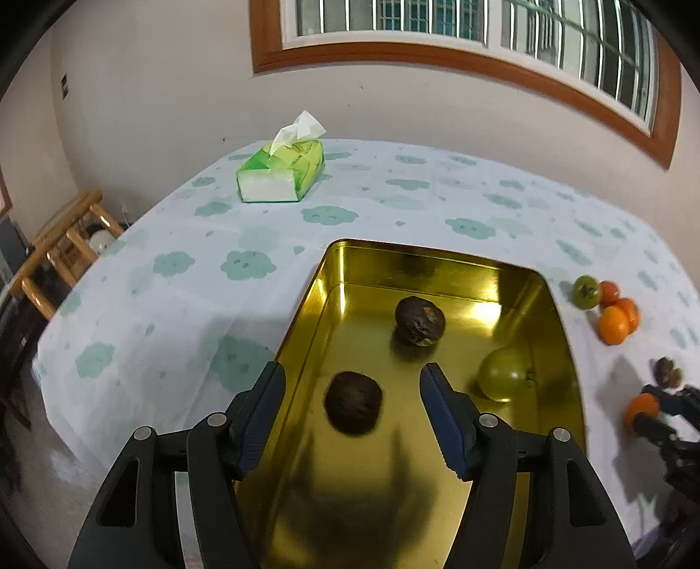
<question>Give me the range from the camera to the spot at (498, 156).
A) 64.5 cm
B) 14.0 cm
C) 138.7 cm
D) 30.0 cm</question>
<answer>A</answer>
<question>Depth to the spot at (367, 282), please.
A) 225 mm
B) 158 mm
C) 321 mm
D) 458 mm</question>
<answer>A</answer>
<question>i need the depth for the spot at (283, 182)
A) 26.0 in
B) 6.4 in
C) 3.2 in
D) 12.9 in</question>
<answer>D</answer>
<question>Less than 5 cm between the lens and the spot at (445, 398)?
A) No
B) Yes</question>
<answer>A</answer>
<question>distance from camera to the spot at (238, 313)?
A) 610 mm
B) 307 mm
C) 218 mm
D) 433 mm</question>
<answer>C</answer>
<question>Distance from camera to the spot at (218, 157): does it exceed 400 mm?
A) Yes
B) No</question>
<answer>A</answer>
